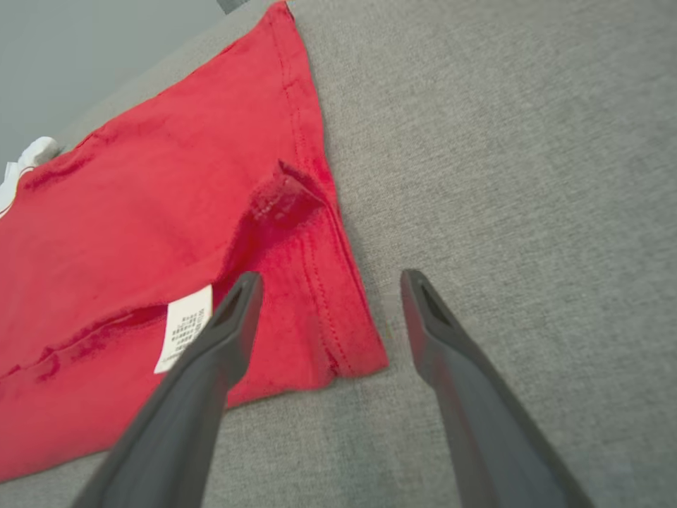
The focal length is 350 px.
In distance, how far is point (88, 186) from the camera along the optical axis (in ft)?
0.818

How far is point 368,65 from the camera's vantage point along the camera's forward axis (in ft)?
0.613

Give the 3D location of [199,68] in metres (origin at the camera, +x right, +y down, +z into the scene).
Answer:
(-0.106, -0.141, 0.255)

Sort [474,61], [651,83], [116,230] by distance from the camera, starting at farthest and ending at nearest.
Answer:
[116,230]
[474,61]
[651,83]

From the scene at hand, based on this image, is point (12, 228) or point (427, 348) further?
point (12, 228)

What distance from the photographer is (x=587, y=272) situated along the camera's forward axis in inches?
4.42

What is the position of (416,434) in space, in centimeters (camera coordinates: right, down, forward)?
(2.5, 5.8, 11.4)

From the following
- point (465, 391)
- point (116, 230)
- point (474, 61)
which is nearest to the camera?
point (465, 391)

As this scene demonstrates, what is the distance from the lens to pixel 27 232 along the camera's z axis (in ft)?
0.846

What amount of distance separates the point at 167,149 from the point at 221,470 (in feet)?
0.635

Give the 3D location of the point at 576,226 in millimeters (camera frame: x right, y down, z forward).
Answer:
(78, -9, 118)

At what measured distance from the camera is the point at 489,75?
0.508ft

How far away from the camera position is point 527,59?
15.1cm

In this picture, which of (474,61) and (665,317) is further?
(474,61)

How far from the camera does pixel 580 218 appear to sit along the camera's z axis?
11.9 cm

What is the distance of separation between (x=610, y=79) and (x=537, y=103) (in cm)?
2.6

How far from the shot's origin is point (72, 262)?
215 millimetres

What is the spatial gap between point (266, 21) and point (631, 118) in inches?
8.92

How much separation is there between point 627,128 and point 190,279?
0.599ft

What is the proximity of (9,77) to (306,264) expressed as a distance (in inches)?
33.45

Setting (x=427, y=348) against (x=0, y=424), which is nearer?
(x=427, y=348)

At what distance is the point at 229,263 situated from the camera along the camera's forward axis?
0.147 metres

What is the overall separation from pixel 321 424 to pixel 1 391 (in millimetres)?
206
